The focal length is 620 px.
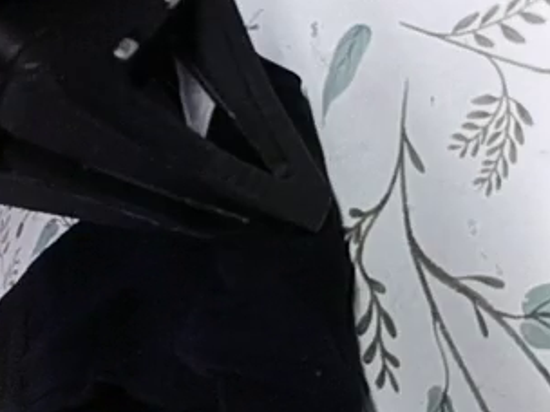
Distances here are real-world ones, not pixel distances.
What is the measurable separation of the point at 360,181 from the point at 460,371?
0.058 metres

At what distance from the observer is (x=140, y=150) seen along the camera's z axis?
4.61 inches

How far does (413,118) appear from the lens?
0.517 feet

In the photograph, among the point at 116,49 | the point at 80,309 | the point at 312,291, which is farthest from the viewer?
the point at 80,309

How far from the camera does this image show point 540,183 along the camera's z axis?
0.131 metres

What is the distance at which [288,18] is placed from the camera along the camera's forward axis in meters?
0.199

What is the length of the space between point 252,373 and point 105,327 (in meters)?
0.069

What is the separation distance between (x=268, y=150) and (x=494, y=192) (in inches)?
2.17

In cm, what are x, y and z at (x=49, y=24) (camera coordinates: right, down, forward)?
(-4.2, -3.3, 10.5)

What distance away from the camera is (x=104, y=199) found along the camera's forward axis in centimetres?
13.3

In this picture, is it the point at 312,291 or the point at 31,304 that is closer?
the point at 312,291

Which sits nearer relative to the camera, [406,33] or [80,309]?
[406,33]

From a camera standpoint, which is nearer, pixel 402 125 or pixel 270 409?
pixel 270 409

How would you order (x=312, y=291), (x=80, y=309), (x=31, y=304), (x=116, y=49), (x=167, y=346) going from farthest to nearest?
(x=31, y=304), (x=80, y=309), (x=167, y=346), (x=312, y=291), (x=116, y=49)

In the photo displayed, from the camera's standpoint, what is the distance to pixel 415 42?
6.39 inches

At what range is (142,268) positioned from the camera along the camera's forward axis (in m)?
0.181

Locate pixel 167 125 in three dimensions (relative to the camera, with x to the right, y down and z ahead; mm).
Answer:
(-22, -16, 121)

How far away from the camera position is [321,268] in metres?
0.148

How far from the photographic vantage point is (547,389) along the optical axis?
120 millimetres

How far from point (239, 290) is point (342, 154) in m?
0.055

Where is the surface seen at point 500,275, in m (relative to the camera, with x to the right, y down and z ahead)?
(0.051, 0.016, 0.133)

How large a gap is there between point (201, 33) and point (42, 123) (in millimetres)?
49

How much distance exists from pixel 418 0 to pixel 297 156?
2.33 inches
